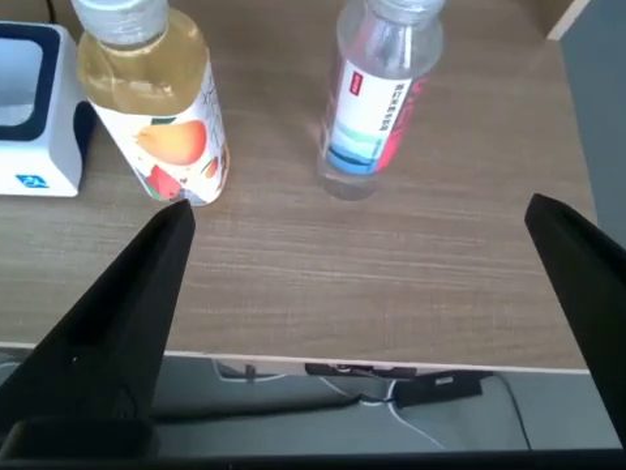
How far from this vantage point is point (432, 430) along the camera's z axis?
998 mm

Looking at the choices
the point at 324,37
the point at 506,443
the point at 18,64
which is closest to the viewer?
the point at 18,64

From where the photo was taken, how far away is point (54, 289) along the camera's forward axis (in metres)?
0.309

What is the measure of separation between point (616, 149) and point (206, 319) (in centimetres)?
140.2

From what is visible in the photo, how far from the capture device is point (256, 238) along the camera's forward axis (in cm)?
33.3

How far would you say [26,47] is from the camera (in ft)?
1.003

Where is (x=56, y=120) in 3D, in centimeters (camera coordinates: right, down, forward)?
(-17.9, -8.0, 29.9)

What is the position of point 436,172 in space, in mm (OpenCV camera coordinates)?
(107, -54, 365)

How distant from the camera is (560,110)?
40.0 centimetres

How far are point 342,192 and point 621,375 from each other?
0.853ft

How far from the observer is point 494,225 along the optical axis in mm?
350

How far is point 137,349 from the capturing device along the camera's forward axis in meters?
0.083

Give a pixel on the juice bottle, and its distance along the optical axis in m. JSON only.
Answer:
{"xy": [157, 111], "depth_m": 0.222}

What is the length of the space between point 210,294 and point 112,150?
149 millimetres

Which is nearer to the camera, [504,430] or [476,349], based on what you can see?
[476,349]

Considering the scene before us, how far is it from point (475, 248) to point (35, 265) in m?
0.337

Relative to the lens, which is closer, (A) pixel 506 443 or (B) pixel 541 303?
(B) pixel 541 303

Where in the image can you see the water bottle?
(378,92)

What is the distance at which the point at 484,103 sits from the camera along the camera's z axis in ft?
1.298
